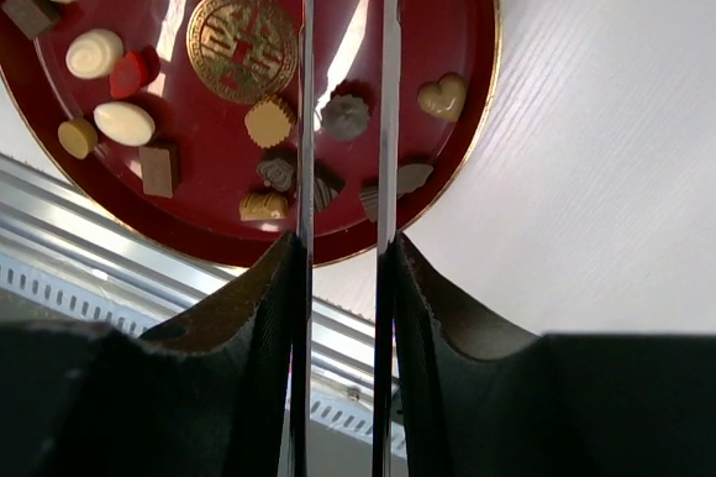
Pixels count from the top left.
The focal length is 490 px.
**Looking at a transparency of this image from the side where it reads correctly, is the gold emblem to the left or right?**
Left.

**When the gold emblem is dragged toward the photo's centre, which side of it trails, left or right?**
Left.

